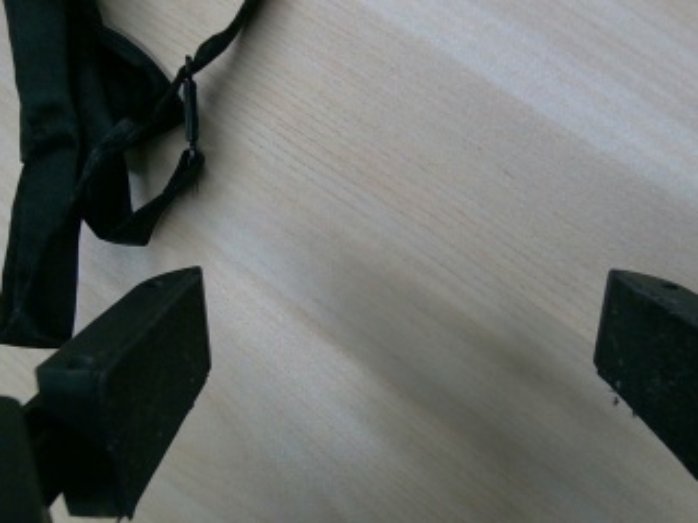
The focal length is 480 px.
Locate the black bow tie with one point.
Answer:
(64, 164)

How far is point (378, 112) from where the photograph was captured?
13.6 centimetres

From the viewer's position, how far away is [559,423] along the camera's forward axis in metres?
0.130

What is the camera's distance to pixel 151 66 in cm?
14.6

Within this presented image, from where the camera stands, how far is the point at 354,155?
0.138m

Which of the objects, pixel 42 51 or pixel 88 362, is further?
pixel 42 51

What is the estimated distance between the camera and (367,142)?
0.137 metres

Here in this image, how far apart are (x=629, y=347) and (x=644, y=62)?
0.082 m

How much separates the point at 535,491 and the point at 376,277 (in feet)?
0.247

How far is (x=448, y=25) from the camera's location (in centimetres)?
13.1

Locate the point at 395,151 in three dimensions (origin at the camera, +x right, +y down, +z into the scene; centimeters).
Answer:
(1.3, -3.2, 13.5)

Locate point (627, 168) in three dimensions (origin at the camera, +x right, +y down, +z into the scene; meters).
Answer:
(0.074, -0.025, 0.124)

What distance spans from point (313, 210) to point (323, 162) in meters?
0.014

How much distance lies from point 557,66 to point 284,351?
112 millimetres

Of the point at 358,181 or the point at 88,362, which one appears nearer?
the point at 88,362

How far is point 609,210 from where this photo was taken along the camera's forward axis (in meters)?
0.125

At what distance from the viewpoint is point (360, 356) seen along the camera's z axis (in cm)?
13.9

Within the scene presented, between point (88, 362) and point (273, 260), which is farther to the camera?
point (273, 260)
